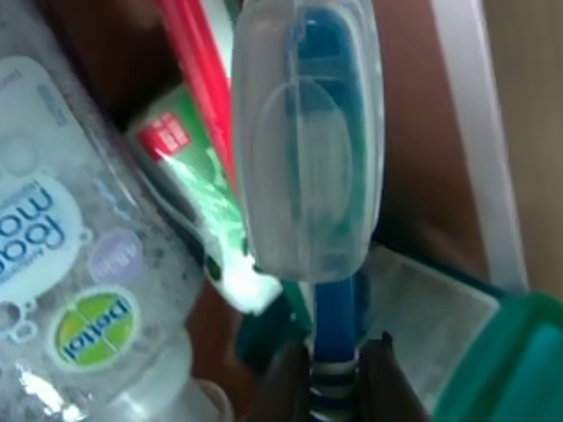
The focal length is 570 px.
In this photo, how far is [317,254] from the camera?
80 mm

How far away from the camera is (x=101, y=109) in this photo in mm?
146

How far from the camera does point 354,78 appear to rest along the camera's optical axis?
0.07 m

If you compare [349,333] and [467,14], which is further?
[467,14]

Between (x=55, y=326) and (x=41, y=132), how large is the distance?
0.05m

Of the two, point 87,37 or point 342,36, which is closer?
point 342,36

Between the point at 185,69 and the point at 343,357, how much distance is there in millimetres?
103

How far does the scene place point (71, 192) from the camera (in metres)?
0.14

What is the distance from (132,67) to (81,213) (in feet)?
0.20

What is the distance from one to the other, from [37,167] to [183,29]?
0.171ft

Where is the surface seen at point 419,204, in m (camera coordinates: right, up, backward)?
(0.054, 0.002, -0.217)

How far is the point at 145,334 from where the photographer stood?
6.44 inches

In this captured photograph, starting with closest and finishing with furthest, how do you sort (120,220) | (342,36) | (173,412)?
(342,36) < (120,220) < (173,412)

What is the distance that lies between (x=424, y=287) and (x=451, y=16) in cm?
9.8

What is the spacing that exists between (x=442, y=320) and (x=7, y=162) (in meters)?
0.14

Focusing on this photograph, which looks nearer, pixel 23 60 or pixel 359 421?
pixel 359 421

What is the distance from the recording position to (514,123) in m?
0.34

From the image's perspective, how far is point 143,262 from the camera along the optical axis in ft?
0.51

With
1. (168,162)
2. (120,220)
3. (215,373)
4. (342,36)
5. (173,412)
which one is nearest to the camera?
(342,36)

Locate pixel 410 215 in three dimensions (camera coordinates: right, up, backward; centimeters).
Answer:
(5.2, -0.2, -22.8)

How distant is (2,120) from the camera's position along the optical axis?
0.404 ft

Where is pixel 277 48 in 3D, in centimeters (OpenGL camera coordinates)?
(0.0, 2.1, -7.2)

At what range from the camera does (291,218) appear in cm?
7.9
